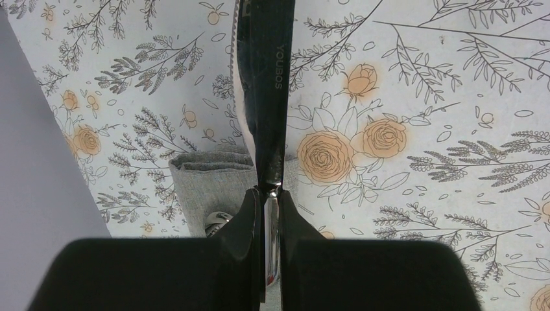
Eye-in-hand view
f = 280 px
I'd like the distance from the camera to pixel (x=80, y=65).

9.2 in

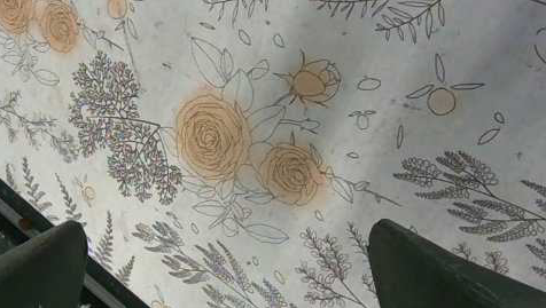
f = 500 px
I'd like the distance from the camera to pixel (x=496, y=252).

7.0 in

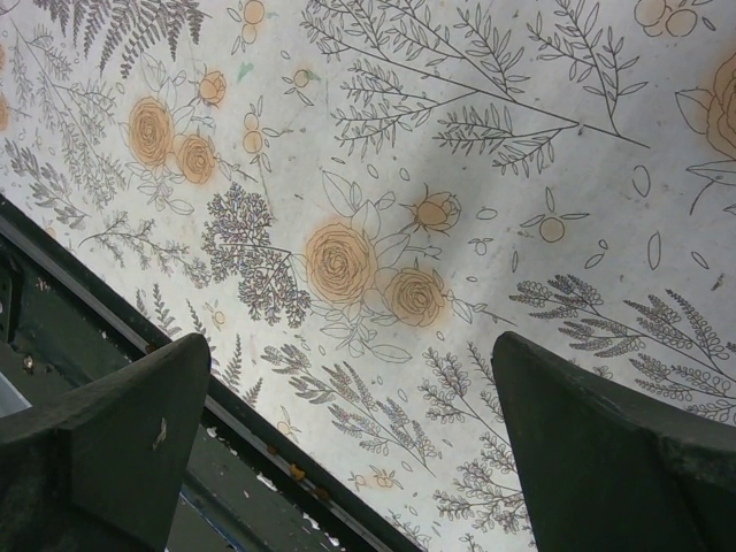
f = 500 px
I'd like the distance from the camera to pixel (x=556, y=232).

7.5 in

